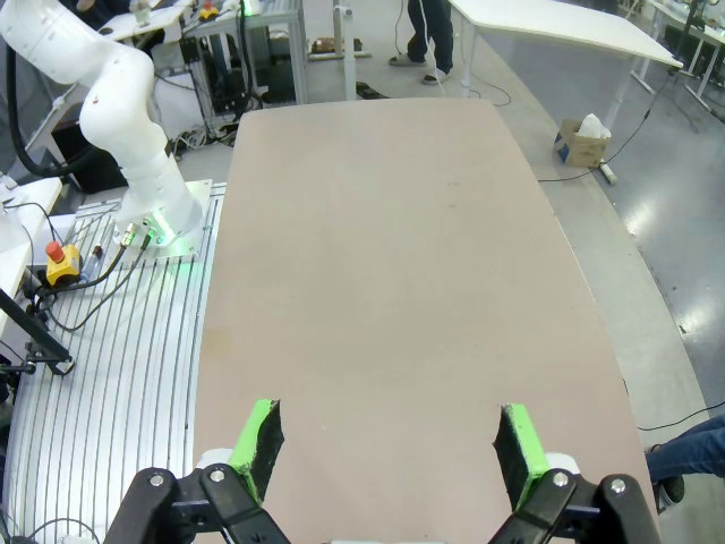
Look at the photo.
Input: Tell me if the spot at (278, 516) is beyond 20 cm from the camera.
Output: yes
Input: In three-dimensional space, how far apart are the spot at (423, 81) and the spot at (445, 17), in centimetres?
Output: 55.5
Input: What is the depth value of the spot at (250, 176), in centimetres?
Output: 74.9
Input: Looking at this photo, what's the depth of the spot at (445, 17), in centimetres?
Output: 224.7
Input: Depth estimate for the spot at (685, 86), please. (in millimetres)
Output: 3240
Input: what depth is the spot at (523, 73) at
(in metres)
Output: 2.917
